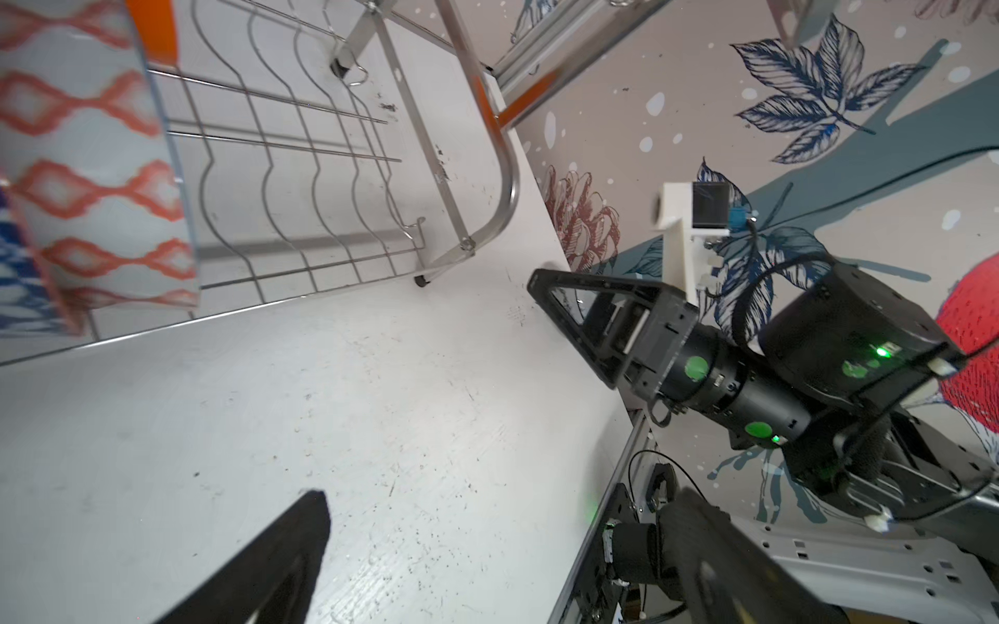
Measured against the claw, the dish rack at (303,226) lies left.
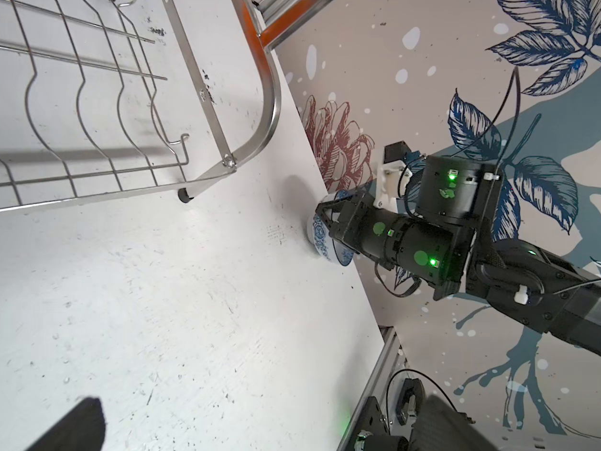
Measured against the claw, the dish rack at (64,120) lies left.
